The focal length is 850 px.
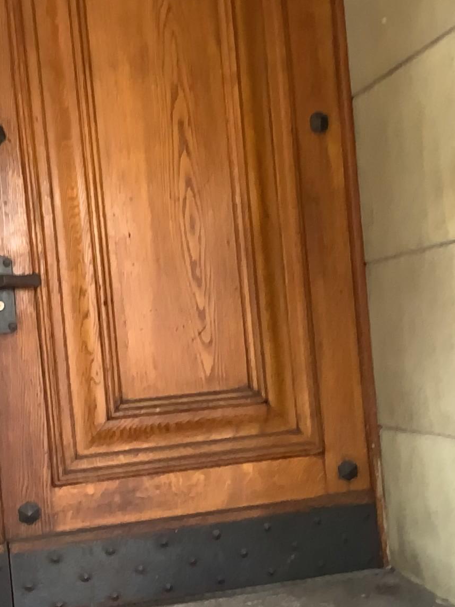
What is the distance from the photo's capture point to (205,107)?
262 centimetres

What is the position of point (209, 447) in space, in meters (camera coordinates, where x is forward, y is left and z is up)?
(2.56, 0.05, -0.44)

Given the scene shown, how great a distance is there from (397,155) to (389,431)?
2.70 ft

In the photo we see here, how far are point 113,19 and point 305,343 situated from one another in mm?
1132

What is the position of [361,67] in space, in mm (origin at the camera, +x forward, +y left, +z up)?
(2636, -400, 706)

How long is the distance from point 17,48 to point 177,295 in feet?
2.80

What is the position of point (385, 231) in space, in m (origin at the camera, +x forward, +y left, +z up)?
(2.57, -0.47, 0.21)

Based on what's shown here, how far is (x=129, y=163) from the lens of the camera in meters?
2.54

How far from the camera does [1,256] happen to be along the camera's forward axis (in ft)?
7.91

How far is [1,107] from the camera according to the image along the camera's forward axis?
244 cm

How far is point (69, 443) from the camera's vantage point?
2.45m

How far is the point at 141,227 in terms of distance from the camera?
2543 millimetres

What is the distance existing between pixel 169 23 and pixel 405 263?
1004mm

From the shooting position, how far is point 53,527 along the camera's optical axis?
7.93 ft

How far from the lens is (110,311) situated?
250 centimetres

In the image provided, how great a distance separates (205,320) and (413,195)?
2.28ft

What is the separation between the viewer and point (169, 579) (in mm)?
2484
